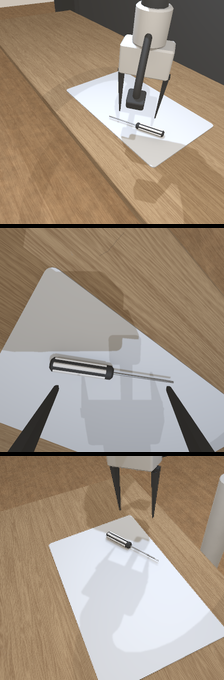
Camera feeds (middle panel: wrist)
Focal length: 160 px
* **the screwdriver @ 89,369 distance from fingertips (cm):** 7.4
